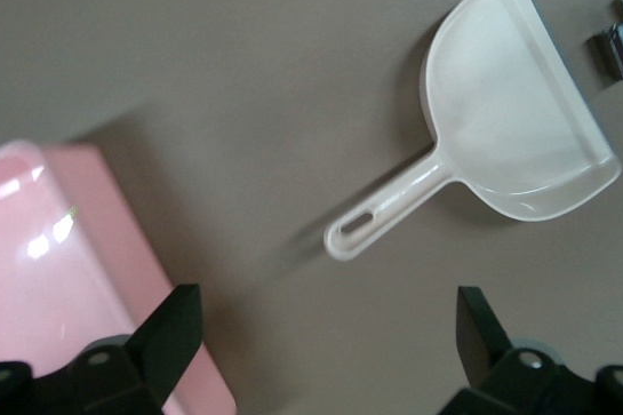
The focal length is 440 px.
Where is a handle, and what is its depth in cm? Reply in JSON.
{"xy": [349, 234], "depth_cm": 37.6}
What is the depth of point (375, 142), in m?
0.43
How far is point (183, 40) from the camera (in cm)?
40.8
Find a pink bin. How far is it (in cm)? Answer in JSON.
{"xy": [77, 278], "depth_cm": 41.5}
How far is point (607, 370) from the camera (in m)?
0.10
